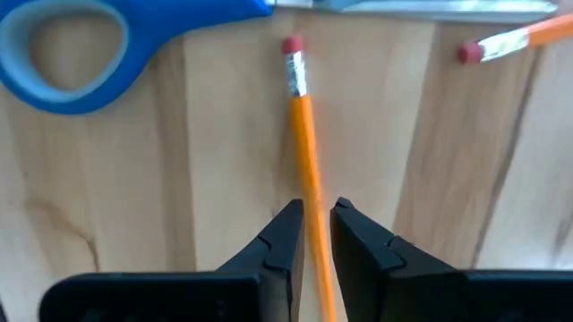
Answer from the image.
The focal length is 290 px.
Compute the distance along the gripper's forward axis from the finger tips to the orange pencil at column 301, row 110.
10mm
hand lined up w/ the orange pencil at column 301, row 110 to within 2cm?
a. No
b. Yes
a
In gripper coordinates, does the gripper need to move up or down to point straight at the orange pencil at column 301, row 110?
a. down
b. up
b
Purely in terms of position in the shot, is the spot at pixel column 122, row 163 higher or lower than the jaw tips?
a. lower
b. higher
b
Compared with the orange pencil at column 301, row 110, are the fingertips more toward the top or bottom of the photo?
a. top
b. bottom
b
